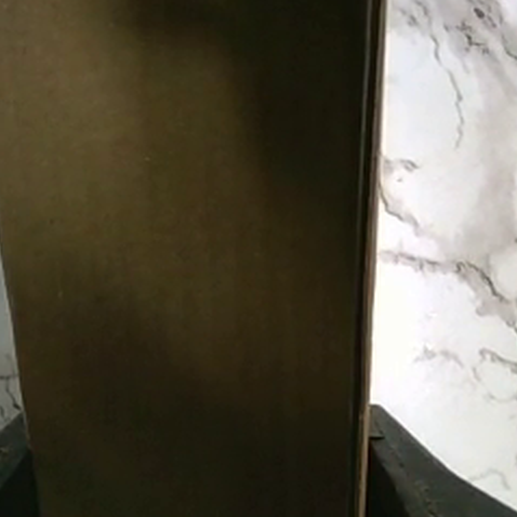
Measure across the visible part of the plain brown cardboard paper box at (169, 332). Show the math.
Real span: about 4.7 cm
Opposite edges: (16, 332), (366, 332)
Span in the image = 366 - 16 = 350 px
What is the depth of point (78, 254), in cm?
11.1
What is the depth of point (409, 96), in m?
0.221
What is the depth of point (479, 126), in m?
0.228
